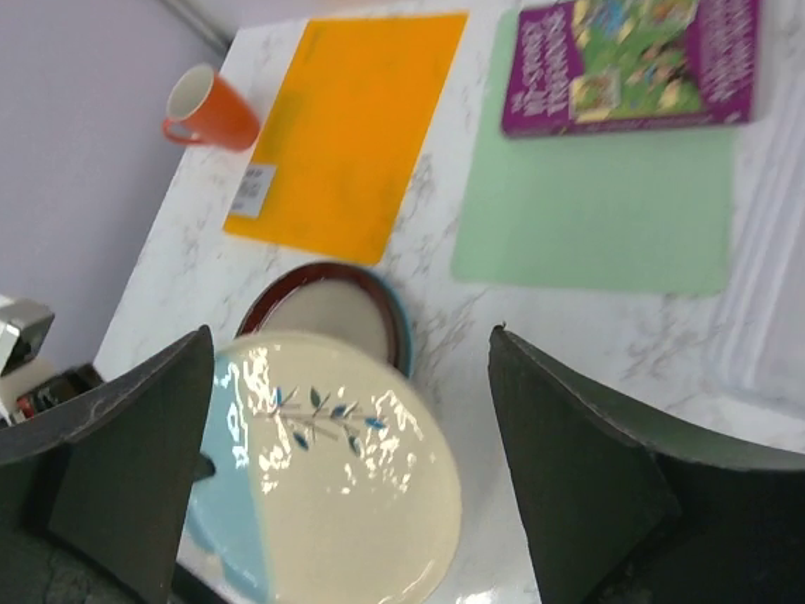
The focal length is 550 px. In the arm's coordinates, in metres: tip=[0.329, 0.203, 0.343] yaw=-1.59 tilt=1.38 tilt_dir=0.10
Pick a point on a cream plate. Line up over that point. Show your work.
Cream plate: at (330, 501)
Where the gripper would land: (592, 470)
Error right in the picture ≈ -0.141 m
Error up in the picture ≈ -0.022 m
Picture right, in the arm's axes = (cos(yaw), sin(yaw)) = (cos(-1.59), sin(-1.59)) = (-0.019, -1.000)
Picture up, in the arm's axes = (-sin(yaw), cos(yaw)) = (1.000, -0.019)
Move = error right × picture right + error up × picture up = -0.141 × (-0.019, -1.000) + (-0.022) × (1.000, -0.019) = (-0.019, 0.141) m
New position = tip + move = (0.329, 0.203) + (-0.019, 0.141) = (0.310, 0.344) m
Distance to move = √((-0.019)² + 0.141²) = 0.142 m
Lined up to begin with (within 0.02 m)? 0.142 ≥ 0.02, so no
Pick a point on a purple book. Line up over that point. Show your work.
Purple book: at (649, 54)
Where the gripper would land: (592, 470)
Error right in the picture ≈ 0.117 m
Error up in the picture ≈ 0.317 m
Picture right, in the arm's axes = (cos(yaw), sin(yaw)) = (cos(-1.59), sin(-1.59)) = (-0.019, -1.000)
Picture up, in the arm's axes = (-sin(yaw), cos(yaw)) = (1.000, -0.019)
Move = error right × picture right + error up × picture up = 0.117 × (-0.019, -1.000) + 0.317 × (1.000, -0.019) = (0.315, -0.123) m
New position = tip + move = (0.329, 0.203) + (0.315, -0.123) = (0.644, 0.080) m
Distance to move = √(0.315² + (-0.123)²) = 0.338 m
Lined up to begin with (within 0.02 m)? 0.338 ≥ 0.02, so no
